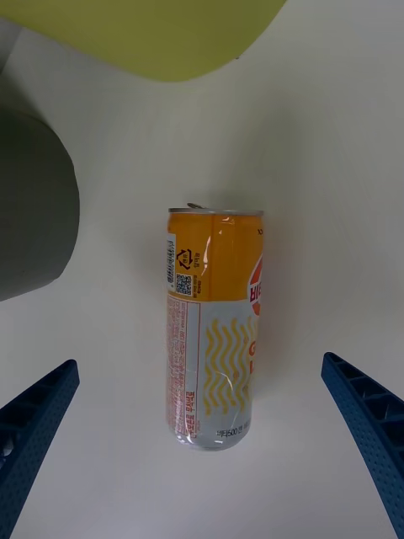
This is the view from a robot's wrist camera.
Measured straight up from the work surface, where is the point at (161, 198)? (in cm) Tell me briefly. It's 0.0 centimetres up.
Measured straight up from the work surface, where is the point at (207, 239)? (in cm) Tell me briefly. It's 5.2 centimetres up.
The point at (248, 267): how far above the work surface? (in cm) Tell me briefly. It's 3.7 centimetres up.
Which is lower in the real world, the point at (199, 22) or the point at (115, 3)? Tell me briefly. The point at (199, 22) is lower.
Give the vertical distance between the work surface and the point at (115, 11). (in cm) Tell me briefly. Its height is 8.0 centimetres.
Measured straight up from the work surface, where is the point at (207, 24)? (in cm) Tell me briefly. Its height is 3.9 centimetres.
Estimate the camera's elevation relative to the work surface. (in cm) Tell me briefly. The camera is at 19.5 centimetres.
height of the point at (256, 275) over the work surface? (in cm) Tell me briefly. Its height is 3.0 centimetres.
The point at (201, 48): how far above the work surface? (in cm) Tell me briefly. Its height is 2.6 centimetres.
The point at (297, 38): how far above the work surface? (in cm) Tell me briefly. It's 0.0 centimetres up.
